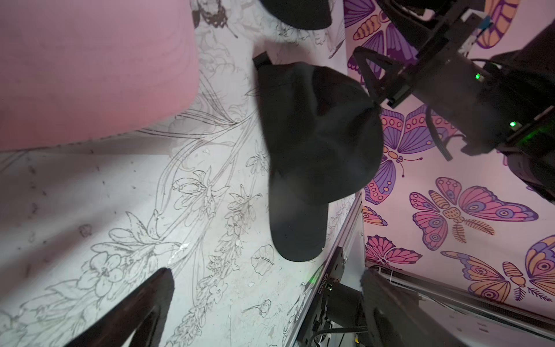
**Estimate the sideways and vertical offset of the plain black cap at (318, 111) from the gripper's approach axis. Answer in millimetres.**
Shift 46 millimetres to the right and 52 millimetres up.

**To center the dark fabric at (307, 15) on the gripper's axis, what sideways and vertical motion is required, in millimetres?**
To line the gripper up with the dark fabric at (307, 15) in its own frame, it should move 46 millimetres to the right and 136 millimetres up.

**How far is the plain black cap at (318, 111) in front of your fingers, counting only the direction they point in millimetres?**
Roughly 118 millimetres.

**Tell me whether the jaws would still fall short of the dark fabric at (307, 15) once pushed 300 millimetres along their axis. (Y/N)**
N

